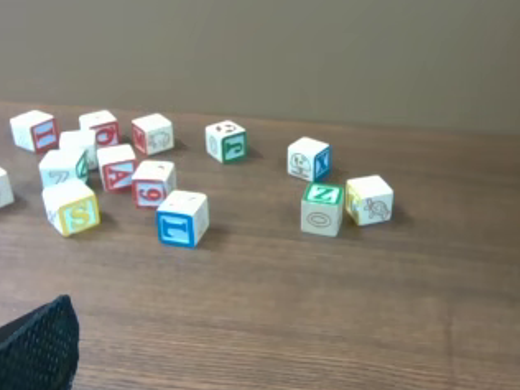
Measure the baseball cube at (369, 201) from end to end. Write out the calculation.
Actual span ≈ 3.9 cm
Edge pixels: (369, 176), (369, 222)
Apparent span = 222 - 176 = 46 px
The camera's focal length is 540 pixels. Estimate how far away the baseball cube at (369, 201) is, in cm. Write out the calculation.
Depth = focal length * actual span / apparent span = 540 * 3.9 / 46 = 45.8 cm
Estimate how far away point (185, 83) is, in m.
0.635
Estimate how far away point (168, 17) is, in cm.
60.2
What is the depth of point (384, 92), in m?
0.628
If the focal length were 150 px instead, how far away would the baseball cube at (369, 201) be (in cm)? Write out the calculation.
Depth = focal length * actual span / apparent span = 150 * 3.9 / 46 = 12.7 cm
